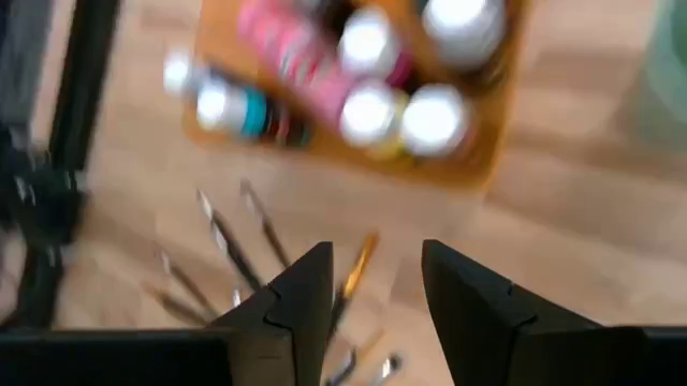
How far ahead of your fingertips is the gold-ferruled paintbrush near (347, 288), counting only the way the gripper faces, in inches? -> 5.7 inches
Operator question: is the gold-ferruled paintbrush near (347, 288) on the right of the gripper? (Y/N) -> N
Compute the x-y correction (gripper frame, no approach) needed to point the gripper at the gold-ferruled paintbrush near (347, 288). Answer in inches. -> left: 0.5 inches and down: 4.7 inches
